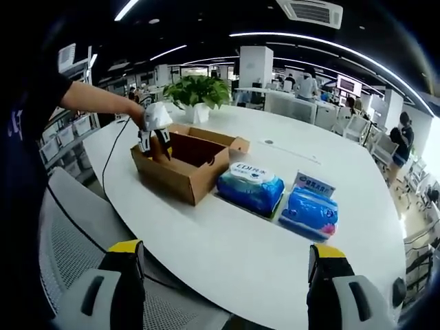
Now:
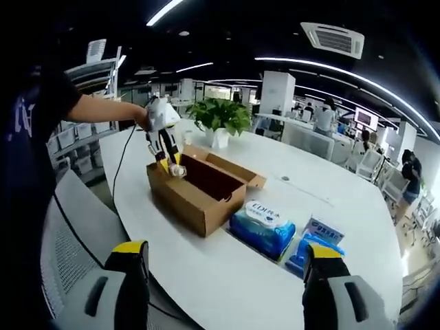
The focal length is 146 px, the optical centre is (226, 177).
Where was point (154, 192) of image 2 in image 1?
[141, 172]
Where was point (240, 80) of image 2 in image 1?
[217, 59]
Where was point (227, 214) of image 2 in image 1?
[213, 178]
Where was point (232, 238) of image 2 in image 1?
[222, 202]
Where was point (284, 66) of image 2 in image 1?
[260, 40]
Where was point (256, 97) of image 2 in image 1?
[235, 73]
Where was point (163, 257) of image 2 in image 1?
[156, 231]
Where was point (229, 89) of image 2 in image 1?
[206, 69]
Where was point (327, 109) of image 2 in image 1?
[308, 77]
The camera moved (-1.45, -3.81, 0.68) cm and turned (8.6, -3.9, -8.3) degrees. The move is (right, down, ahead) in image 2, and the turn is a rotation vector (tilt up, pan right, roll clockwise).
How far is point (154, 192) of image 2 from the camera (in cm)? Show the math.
Same point in image 1: (141, 172)
Lens distortion: too large to triangulate
Depth ≈ 45.0 cm
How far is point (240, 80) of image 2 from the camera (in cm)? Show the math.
Same point in image 1: (217, 59)
Lens distortion: too large to triangulate
Depth ≈ 518.2 cm
